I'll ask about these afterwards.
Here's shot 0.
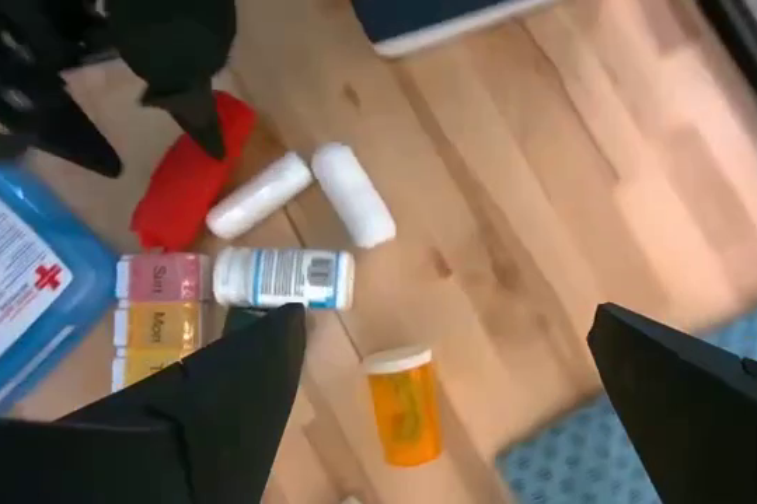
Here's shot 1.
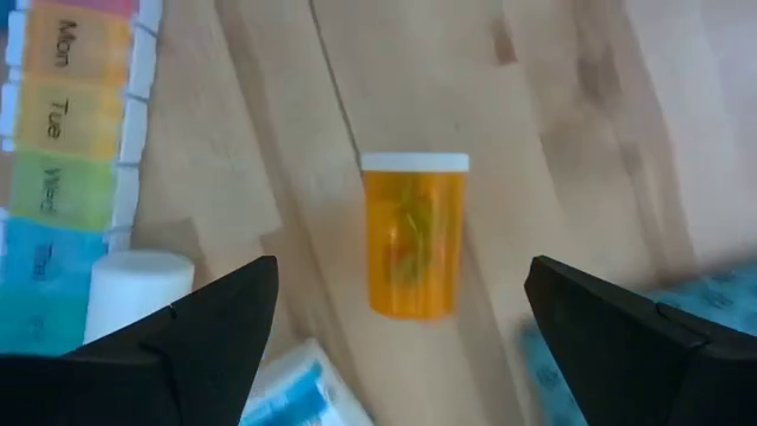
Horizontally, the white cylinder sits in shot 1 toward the left.
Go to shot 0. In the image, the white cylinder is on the left.
